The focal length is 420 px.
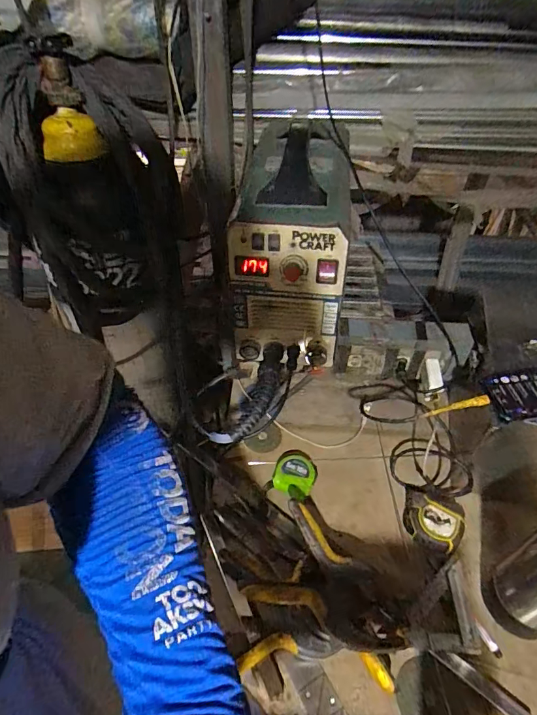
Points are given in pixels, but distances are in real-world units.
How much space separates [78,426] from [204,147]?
0.728 meters

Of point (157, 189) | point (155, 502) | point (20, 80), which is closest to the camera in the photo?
point (155, 502)

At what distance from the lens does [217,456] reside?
742 millimetres

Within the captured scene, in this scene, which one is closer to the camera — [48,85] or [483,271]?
[48,85]

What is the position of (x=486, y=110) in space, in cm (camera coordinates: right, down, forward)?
(41.0, -46.5, 78.6)

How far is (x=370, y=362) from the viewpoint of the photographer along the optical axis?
73.1 cm

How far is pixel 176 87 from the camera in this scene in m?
0.777

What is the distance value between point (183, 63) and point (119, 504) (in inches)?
29.82

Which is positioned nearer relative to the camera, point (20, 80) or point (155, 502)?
point (155, 502)

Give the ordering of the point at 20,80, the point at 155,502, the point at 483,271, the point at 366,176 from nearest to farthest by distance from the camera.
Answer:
the point at 155,502 < the point at 20,80 < the point at 366,176 < the point at 483,271

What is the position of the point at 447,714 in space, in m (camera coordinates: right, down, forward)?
(0.215, 0.428, 0.502)

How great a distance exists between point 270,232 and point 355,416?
16.93 inches

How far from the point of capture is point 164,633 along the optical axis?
0.255 m

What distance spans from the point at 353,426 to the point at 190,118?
67.0 centimetres

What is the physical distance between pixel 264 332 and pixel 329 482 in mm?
292

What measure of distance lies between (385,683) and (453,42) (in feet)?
3.925

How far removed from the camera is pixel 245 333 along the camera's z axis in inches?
24.78

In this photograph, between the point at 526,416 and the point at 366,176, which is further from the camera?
the point at 366,176

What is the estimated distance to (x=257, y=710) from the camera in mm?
504

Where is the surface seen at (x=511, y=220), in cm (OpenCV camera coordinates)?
(132.3, -74.7, 227.4)

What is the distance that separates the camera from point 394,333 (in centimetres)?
70.9

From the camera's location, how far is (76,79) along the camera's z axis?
1.903ft

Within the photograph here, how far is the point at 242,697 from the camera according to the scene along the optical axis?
24.8cm
